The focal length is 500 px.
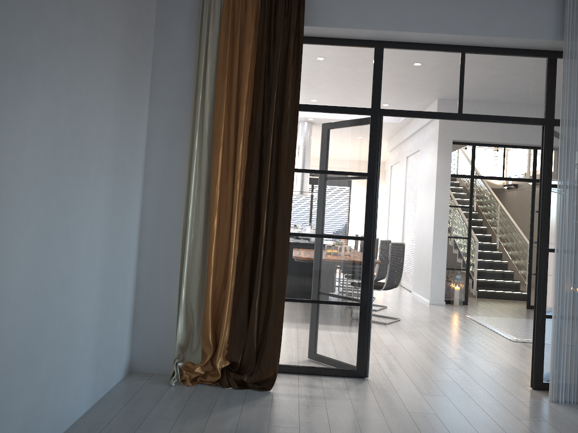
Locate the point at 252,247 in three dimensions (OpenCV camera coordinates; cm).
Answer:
(-27, 32, 367)

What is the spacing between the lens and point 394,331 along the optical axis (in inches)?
229

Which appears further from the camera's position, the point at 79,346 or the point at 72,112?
the point at 79,346

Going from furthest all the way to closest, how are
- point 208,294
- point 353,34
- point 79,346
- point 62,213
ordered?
point 353,34 → point 208,294 → point 79,346 → point 62,213

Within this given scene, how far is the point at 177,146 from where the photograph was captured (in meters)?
3.81

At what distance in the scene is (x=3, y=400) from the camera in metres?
2.08

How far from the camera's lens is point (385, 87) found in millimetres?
4034

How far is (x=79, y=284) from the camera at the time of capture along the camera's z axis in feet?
9.09

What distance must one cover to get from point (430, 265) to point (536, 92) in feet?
15.1

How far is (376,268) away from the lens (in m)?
12.3

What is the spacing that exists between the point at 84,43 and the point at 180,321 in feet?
6.51

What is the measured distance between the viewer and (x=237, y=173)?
12.0 feet

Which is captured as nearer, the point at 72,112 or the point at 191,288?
the point at 72,112

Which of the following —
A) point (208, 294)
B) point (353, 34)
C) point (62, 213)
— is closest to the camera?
point (62, 213)

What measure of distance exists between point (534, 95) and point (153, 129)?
9.94 ft

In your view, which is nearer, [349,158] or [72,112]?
[72,112]

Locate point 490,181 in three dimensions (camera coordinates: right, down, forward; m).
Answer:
(5.60, -0.62, 13.88)

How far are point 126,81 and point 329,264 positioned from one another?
2022mm

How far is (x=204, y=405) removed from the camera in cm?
318

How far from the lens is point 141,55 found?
3586 millimetres

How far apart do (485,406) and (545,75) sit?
260cm

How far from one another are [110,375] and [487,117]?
3401 millimetres

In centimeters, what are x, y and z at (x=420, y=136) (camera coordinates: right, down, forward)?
(247, -125, 938)
